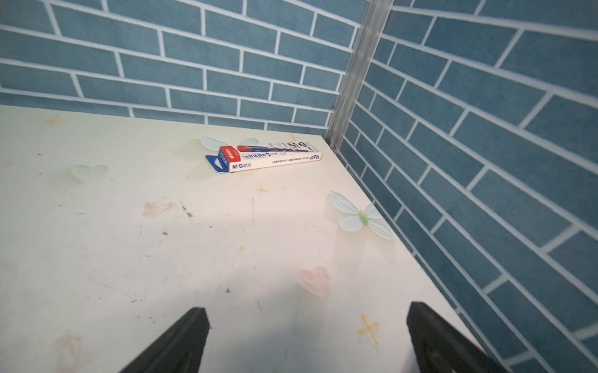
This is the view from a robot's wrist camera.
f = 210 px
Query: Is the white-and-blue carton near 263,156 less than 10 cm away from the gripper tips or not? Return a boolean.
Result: false
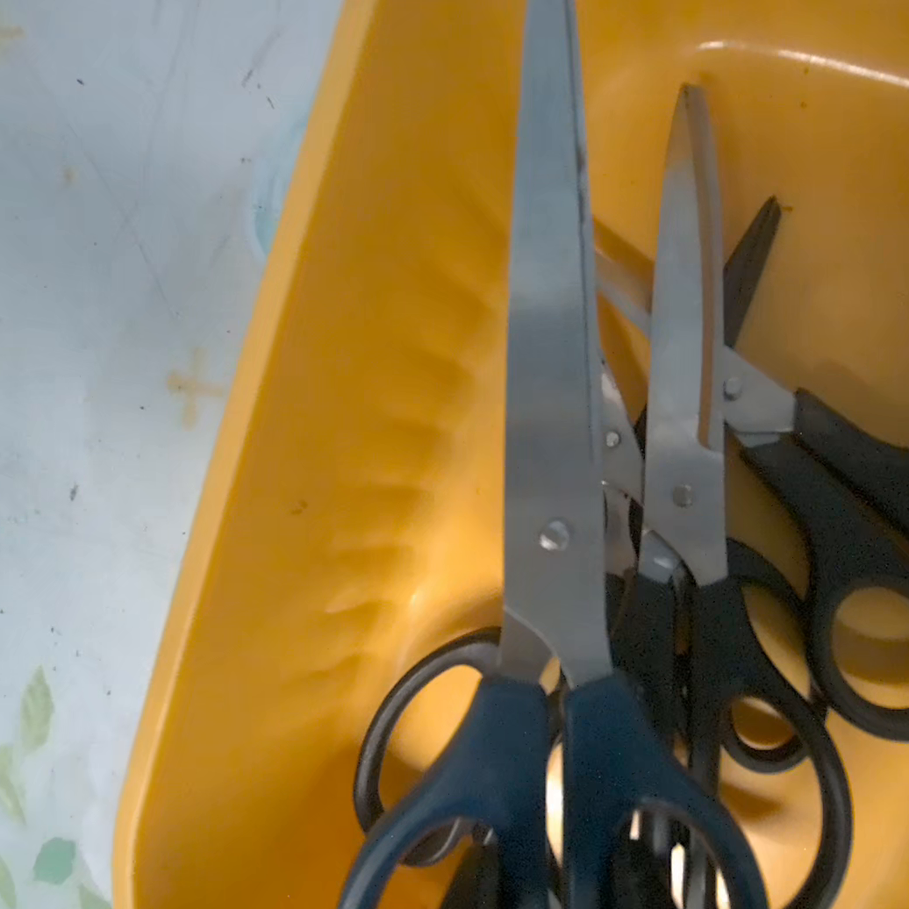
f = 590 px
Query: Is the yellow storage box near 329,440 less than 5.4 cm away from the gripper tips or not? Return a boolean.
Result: false
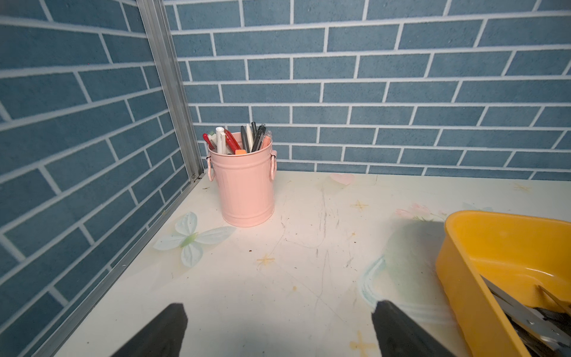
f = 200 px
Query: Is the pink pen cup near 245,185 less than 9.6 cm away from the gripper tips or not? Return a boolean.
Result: false
